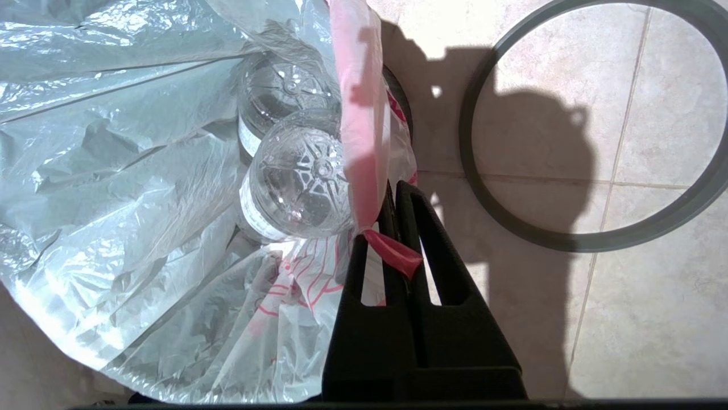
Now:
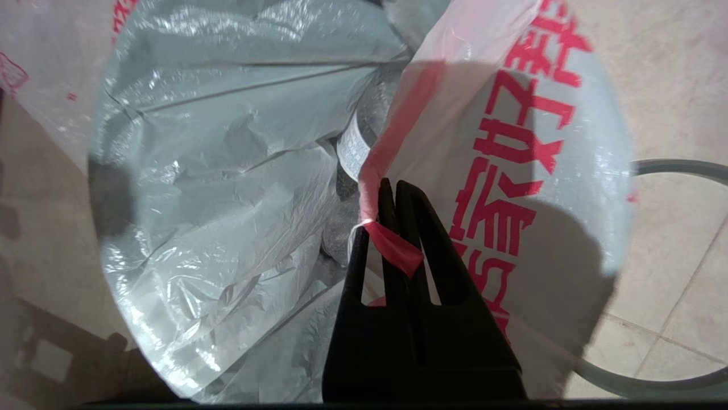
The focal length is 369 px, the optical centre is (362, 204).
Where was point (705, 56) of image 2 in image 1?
out of view
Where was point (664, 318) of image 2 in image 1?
[611, 163]
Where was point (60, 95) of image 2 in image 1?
out of view
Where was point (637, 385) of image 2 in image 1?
[606, 237]
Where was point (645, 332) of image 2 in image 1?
[598, 184]
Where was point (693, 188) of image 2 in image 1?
[597, 18]
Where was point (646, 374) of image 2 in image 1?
[612, 225]
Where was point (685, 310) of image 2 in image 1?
[630, 148]
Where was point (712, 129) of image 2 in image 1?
out of view
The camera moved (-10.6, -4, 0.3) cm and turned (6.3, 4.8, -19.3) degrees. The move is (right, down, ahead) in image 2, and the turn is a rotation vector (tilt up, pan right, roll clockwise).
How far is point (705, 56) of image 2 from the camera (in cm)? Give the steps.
Same point in image 1: out of view, so can't triangulate
Depth: about 34.2 cm
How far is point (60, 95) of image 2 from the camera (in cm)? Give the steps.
Same point in image 1: out of view, so can't triangulate
Depth: about 35.9 cm
